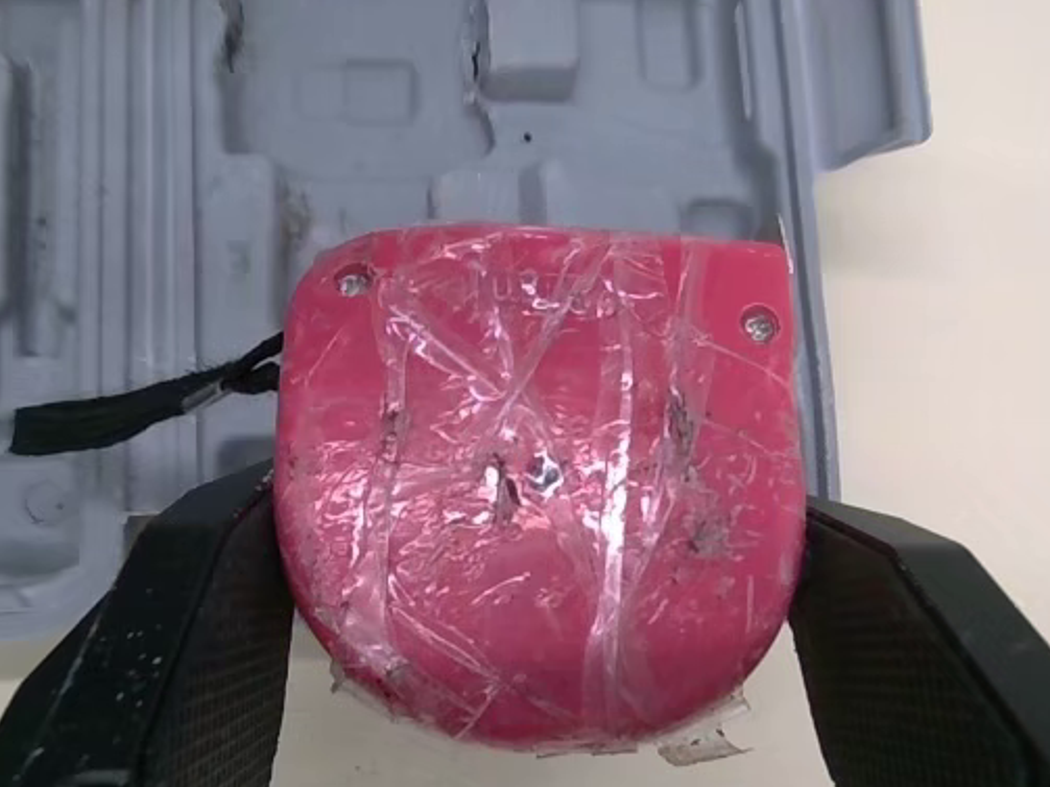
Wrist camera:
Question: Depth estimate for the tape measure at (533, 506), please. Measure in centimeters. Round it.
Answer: ~8 cm

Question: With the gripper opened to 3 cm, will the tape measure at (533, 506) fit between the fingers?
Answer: No

